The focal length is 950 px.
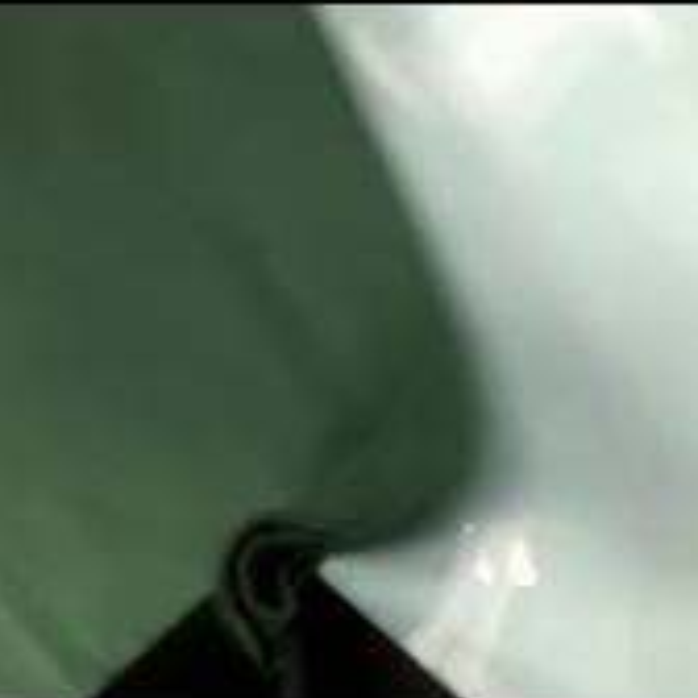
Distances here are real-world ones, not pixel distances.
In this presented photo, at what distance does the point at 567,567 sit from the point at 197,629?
0.215ft

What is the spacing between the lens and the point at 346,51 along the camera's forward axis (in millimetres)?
141

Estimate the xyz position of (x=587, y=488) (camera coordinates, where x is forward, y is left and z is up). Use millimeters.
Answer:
(159, -39, -23)

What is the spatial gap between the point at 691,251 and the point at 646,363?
0.019 meters

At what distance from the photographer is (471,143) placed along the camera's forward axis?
13.9 cm

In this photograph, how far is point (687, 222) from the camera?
12.9 centimetres

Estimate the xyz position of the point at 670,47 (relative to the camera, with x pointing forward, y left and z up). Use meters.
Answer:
(0.121, -0.038, 0.036)

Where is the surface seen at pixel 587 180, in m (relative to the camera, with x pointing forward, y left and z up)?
(0.133, -0.032, 0.022)

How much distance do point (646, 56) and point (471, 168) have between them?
2.8 cm

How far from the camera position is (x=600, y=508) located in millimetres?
160

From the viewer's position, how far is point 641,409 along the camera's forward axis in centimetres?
14.7

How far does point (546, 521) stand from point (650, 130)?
70 millimetres

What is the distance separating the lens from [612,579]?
16.6 centimetres

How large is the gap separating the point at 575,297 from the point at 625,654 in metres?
0.070

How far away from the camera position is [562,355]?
149mm

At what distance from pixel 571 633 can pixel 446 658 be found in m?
0.030

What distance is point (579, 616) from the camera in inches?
6.81

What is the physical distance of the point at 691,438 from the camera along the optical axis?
5.72 inches
